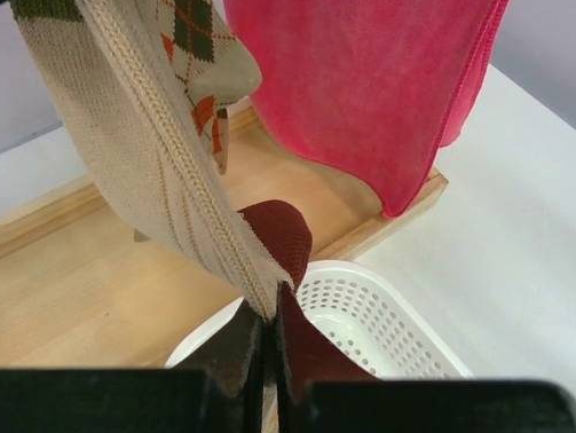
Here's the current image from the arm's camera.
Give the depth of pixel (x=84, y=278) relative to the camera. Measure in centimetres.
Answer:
48.0 centimetres
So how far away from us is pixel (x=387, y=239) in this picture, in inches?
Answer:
21.3 inches
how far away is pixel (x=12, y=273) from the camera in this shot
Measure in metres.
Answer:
0.476 metres
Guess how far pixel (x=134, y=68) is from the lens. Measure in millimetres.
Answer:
91 millimetres
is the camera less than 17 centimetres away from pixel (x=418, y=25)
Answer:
no
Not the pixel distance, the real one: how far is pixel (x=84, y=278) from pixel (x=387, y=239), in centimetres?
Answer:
34.9 centimetres
